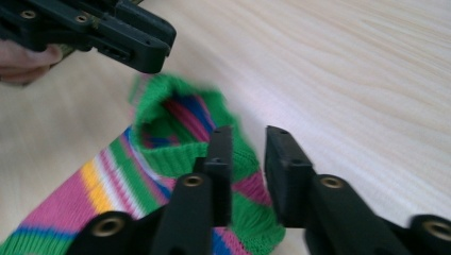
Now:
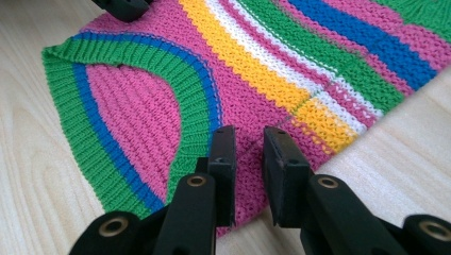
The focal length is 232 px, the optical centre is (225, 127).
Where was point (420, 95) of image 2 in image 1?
hidden
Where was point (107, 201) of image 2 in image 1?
out of view
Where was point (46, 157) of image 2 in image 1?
out of view
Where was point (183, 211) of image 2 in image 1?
on the gripper
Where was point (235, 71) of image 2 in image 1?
hidden
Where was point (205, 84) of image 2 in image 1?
hidden
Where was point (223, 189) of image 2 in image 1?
on the gripper
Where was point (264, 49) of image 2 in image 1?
hidden
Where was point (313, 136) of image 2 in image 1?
out of view
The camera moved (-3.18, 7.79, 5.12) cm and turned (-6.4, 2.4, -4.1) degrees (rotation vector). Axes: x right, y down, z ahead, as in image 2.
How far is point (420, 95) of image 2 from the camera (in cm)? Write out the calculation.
Same point in image 1: hidden, so can't triangulate
Depth by eye ≈ 10.8 cm
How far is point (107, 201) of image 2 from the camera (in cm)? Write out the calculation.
Same point in image 1: out of view, so can't triangulate
Depth by eye ≈ 9.8 cm
